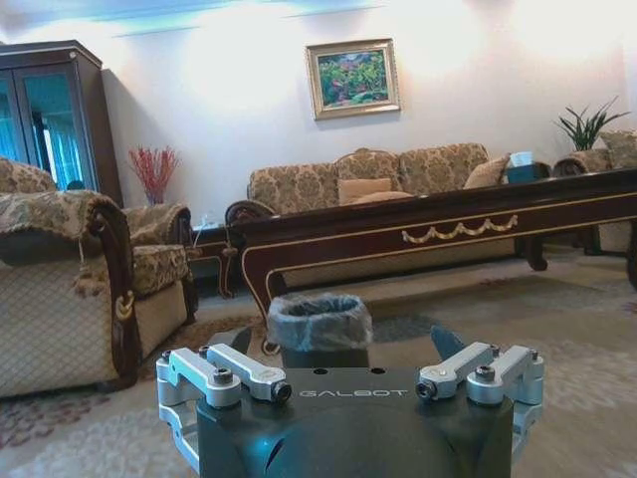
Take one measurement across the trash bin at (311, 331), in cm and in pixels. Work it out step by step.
True span ~ 24.9 cm
Endpoints: (269, 331), (371, 331)
Span in the image = 371 - 269 = 102 px
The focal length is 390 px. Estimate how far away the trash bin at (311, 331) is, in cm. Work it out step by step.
Distance from the camera = focal length * true span / span in the image = 390 * 24.9 / 102 = 95.2 cm
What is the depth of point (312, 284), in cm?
270.2
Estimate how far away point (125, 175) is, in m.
3.493
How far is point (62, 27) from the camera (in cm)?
340.6
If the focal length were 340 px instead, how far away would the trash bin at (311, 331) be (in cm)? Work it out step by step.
Distance from the camera = focal length * true span / span in the image = 340 * 24.9 / 102 = 83.0 cm
